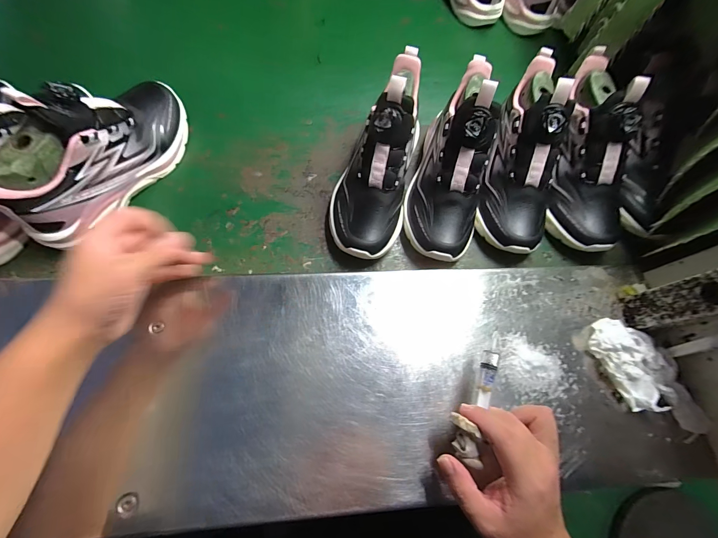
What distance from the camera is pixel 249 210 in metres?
0.426

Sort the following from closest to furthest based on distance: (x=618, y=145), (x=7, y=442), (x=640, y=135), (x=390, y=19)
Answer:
(x=7, y=442)
(x=618, y=145)
(x=640, y=135)
(x=390, y=19)

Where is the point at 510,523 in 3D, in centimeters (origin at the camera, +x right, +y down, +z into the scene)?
(11.8, 19.8, 24.9)

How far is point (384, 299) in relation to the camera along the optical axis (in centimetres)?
37.0

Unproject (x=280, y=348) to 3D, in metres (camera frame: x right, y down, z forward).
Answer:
(-0.083, 0.084, 0.338)

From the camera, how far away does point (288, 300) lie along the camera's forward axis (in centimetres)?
35.7

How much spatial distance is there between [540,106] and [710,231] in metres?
0.212

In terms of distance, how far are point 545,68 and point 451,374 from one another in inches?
15.45

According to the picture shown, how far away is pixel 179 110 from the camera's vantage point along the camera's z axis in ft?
1.420

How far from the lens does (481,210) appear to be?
1.398 feet

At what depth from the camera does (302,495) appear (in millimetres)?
289

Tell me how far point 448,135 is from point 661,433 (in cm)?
39.5

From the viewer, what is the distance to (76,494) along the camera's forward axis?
0.300 m

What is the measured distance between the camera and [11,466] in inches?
8.95

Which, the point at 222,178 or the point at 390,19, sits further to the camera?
the point at 390,19

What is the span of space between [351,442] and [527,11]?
70.1 centimetres

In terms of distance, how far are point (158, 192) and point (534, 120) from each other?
477 mm

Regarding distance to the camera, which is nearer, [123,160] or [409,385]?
[409,385]

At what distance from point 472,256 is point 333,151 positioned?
0.250m

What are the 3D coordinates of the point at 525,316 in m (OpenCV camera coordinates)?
(0.194, 0.055, 0.371)

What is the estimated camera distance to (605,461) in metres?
0.324

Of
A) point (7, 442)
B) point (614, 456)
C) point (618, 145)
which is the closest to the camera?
point (7, 442)

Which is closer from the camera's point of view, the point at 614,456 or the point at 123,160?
the point at 614,456
